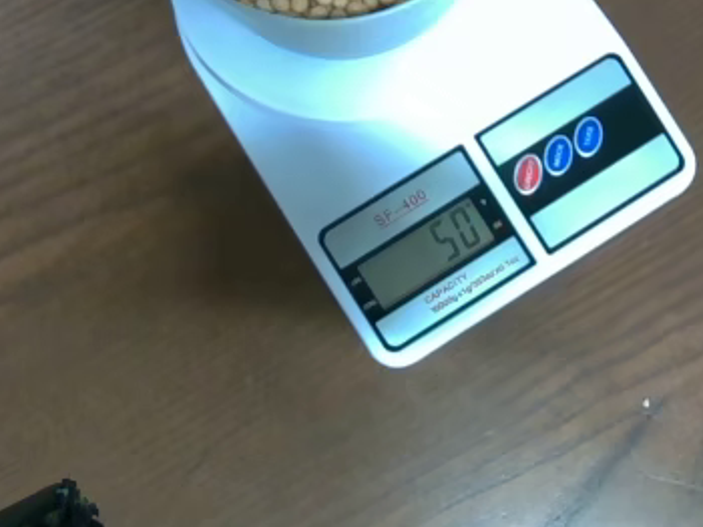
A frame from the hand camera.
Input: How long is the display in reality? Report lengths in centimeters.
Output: 5.2 centimetres
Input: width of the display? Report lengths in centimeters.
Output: 2.0 centimetres
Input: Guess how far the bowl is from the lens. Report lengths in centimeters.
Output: 21.6 centimetres
